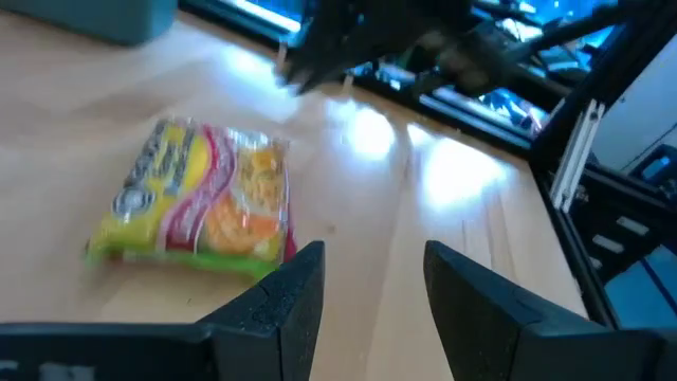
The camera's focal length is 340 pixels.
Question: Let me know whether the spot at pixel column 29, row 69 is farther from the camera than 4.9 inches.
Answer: yes

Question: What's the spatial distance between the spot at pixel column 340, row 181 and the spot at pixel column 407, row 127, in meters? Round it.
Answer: ~0.19 meters

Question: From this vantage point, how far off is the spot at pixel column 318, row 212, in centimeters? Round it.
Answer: ~28 centimeters

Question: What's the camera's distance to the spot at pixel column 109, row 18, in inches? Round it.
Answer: ~14 inches

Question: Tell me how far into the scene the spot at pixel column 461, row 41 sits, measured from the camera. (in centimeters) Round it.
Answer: ~20 centimeters

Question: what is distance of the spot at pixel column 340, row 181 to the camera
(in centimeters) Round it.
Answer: ~32 centimeters

